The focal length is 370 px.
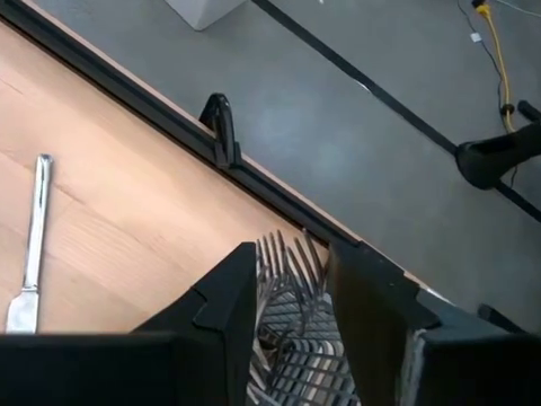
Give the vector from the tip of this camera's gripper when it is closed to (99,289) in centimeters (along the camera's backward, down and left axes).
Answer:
(-18.4, 5.3, 14.6)

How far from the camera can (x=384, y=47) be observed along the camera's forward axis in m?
1.887

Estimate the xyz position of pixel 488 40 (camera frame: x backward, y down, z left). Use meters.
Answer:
(-2.296, -1.012, -1.352)

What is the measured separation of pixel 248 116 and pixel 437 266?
1.014 m

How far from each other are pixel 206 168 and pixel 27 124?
0.529 ft

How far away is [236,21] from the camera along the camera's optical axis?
1.554m

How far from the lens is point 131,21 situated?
1357mm

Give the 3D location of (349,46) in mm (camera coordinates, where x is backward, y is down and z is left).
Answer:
(-1788, -761, -385)

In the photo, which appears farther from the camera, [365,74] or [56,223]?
[365,74]

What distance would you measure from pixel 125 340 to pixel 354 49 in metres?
1.964

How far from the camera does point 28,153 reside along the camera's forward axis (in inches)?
11.88

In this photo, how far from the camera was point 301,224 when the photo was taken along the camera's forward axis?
376 mm

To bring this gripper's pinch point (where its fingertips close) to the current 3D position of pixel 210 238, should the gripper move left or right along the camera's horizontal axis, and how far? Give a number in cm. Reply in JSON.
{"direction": "left", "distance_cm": 6.4}

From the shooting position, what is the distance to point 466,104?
6.575 ft

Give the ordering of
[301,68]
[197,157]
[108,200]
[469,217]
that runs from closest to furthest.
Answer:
1. [108,200]
2. [197,157]
3. [301,68]
4. [469,217]

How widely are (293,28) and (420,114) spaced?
75.1cm

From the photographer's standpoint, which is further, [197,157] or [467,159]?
[467,159]

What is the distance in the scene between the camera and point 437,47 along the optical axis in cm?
206.3

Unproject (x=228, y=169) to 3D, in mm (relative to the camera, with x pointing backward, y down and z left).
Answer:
(-352, -32, 41)

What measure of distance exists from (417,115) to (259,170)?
1.683 metres

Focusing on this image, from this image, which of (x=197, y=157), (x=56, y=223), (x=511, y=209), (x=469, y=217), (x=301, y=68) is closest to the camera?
(x=56, y=223)

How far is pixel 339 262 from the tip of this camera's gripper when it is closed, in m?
0.019

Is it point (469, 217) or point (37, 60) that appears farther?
point (469, 217)

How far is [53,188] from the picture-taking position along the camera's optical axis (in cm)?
30.1

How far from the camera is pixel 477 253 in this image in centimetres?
169.1

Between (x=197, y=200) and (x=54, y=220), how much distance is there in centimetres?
12.3

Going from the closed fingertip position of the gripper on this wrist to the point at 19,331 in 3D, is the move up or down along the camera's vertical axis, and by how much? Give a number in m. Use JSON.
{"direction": "down", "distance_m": 0.076}
